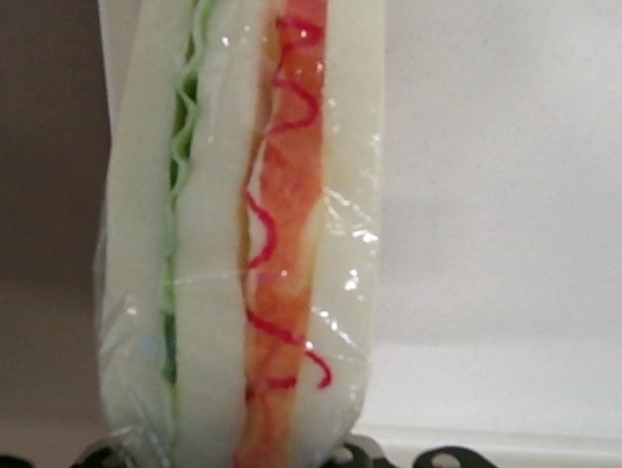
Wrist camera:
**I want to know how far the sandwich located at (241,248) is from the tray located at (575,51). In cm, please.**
Looks like 13.2 cm.

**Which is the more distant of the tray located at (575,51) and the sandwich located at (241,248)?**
Farther: the tray

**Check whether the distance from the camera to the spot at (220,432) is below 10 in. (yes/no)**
yes

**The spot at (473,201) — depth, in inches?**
Roughly 8.7 in.

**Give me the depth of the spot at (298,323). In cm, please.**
The camera is 11.5 cm from the spot at (298,323).

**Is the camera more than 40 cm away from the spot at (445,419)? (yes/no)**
no

